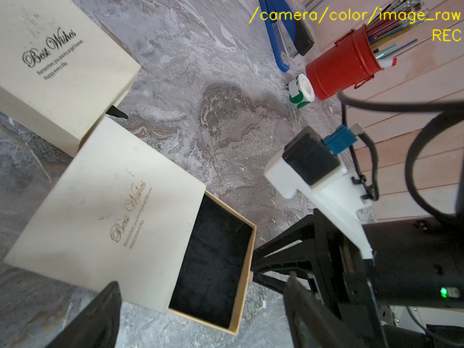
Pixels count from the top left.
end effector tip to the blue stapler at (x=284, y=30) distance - 17 inches
